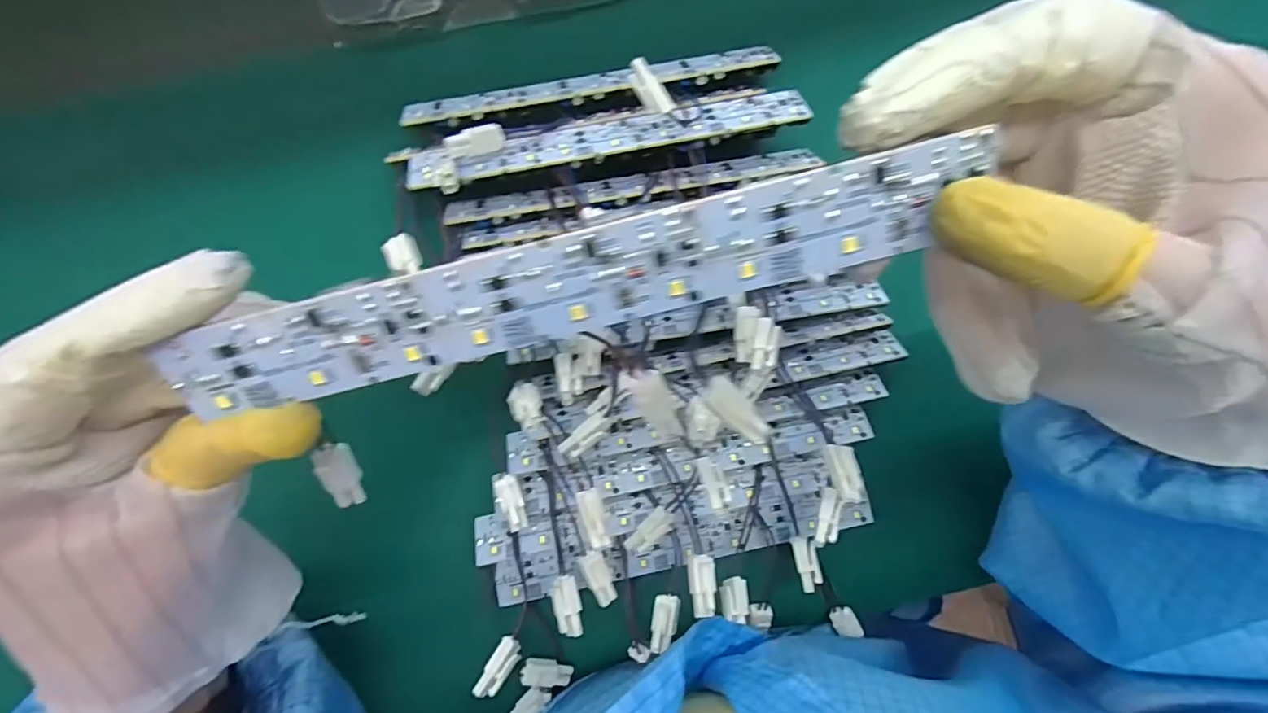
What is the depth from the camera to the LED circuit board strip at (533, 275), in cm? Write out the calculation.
Edge pixels: (165, 376), (986, 174)
True span parallel to the image plane ≈ 19.3 cm
Apparent span = sqrt((986 - 165)^2 + (376 - 174)^2) = 845 px
Focal length ≈ 550 px
Depth = focal length * true span / apparent span = 550 * 19.3 / 845 = 12.6 cm
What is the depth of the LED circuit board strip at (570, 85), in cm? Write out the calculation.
Edge pixels: (397, 121), (779, 56)
True span parallel to the image plane ≈ 20.2 cm
Apparent span = sqrt((779 - 397)^2 + (121 - 56)^2) = 387 px
Depth = focal length * true span / apparent span = 550 * 20.2 / 387 = 28.7 cm
